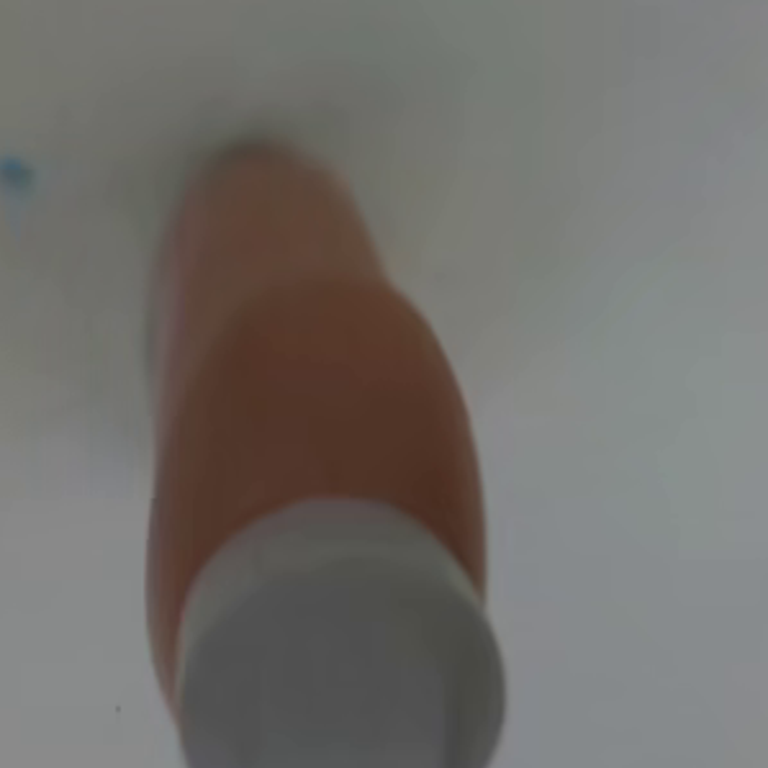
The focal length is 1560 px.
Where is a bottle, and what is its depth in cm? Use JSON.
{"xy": [330, 666], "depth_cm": 11.6}
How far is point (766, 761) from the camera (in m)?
0.254
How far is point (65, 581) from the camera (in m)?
0.231
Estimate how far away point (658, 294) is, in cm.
23.2
